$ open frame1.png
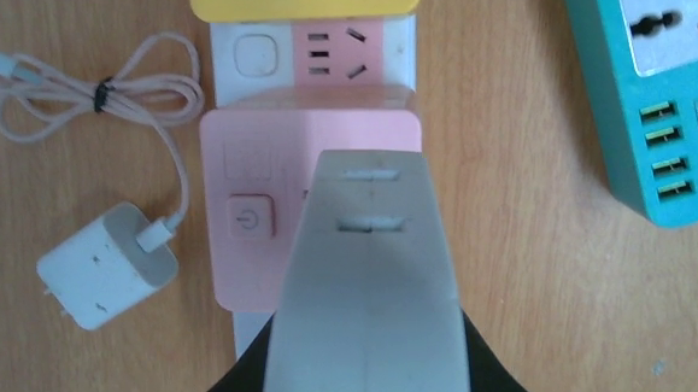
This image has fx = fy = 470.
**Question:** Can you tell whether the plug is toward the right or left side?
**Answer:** left

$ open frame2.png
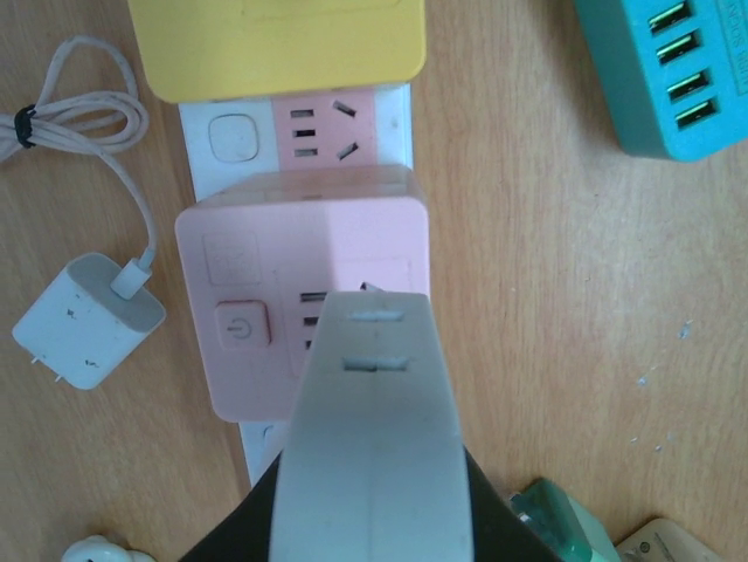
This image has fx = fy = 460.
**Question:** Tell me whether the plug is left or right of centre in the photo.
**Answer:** left

